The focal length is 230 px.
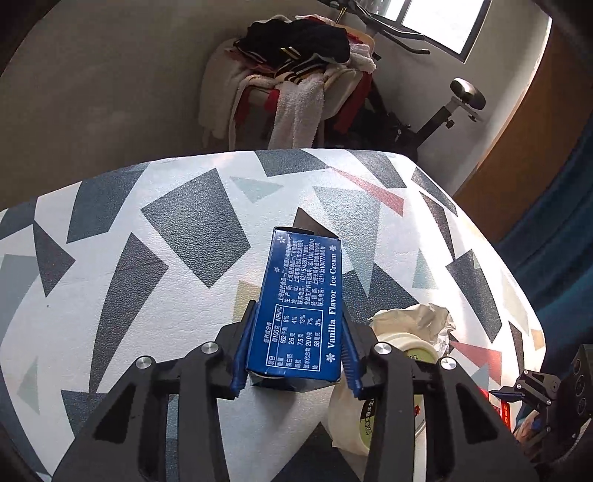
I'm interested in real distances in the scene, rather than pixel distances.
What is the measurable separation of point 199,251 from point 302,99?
0.630m

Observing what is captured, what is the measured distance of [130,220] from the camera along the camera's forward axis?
0.628 ft

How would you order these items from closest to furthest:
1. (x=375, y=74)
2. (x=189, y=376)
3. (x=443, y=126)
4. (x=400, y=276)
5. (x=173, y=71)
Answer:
(x=189, y=376)
(x=400, y=276)
(x=173, y=71)
(x=443, y=126)
(x=375, y=74)

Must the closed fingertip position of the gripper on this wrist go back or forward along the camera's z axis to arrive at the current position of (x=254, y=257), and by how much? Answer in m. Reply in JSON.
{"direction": "forward", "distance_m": 0.075}

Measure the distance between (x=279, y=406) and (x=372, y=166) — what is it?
386mm

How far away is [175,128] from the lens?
0.824 meters

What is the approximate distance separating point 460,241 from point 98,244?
0.503 metres

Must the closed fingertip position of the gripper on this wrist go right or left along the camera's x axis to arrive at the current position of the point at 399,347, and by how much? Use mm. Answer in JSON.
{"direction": "right", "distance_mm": 58}

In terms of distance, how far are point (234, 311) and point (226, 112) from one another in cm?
86.3

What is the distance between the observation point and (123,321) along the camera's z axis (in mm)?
136

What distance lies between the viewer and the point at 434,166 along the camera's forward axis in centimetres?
107.2

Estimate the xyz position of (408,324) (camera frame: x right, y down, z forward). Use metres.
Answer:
(0.077, 0.054, 0.135)

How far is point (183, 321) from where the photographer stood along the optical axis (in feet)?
0.503

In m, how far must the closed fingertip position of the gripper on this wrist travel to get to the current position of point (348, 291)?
0.093

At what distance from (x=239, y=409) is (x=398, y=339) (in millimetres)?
115

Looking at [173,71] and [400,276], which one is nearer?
[400,276]

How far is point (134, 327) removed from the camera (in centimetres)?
13.7

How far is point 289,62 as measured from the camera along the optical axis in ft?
2.034

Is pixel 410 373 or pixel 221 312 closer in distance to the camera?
pixel 410 373

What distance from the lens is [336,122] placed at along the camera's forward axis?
914 millimetres

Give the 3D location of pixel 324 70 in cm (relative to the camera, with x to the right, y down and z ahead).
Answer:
(9.9, -59.6, 60.2)

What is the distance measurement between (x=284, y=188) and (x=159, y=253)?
0.164m

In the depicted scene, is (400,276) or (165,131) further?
(165,131)

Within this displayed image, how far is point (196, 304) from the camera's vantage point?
0.541 feet

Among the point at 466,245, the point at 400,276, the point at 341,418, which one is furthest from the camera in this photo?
the point at 466,245

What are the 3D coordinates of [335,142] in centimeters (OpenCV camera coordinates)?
(19.3, -49.6, 100.8)

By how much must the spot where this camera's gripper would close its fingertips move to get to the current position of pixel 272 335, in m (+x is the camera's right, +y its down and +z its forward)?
(-0.010, 0.004, -0.037)
